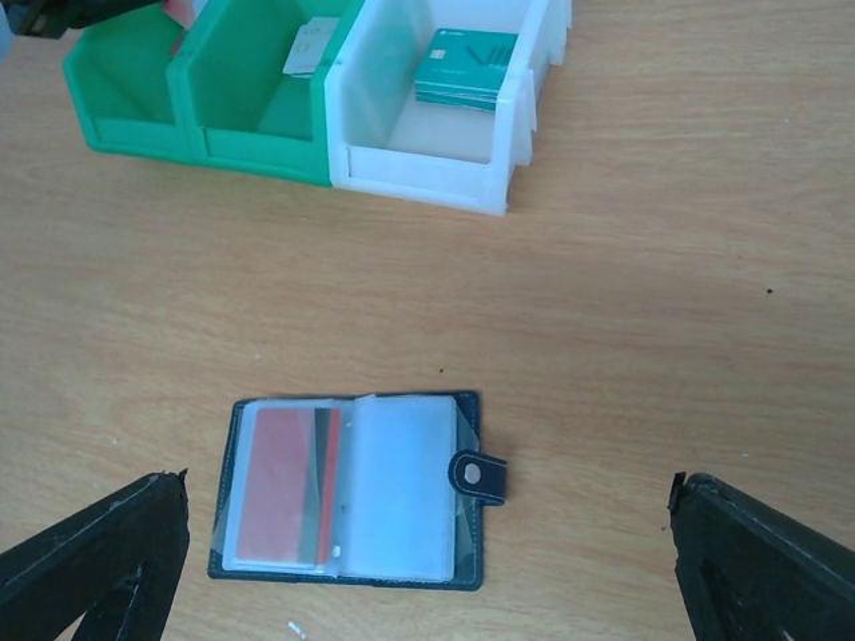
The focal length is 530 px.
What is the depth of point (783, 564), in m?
0.07
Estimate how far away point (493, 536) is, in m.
0.27
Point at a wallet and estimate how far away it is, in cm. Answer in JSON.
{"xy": [361, 490], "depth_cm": 28.8}
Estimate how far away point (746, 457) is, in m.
0.26
